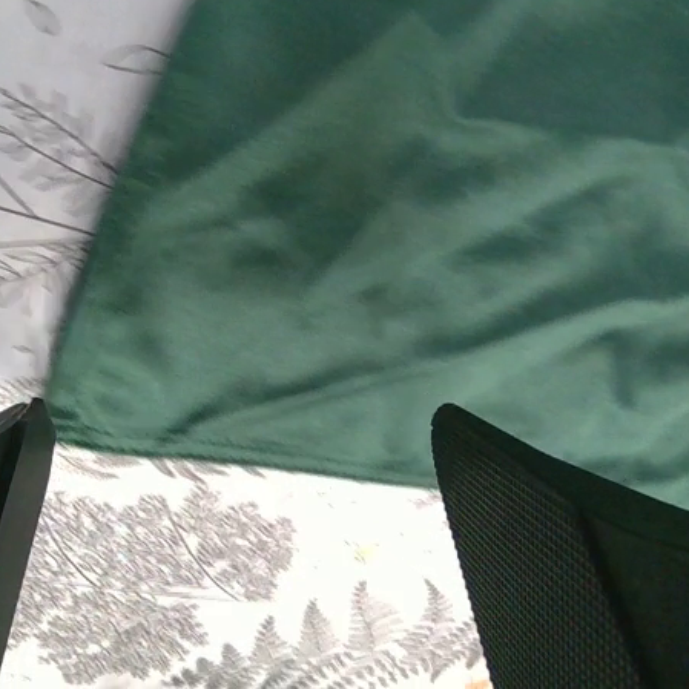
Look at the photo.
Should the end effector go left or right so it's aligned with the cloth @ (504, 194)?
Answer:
right
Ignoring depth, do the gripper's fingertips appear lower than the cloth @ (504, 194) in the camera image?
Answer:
yes
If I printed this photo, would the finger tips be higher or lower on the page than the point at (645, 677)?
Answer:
higher
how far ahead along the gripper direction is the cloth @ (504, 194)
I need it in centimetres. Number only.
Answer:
4.5
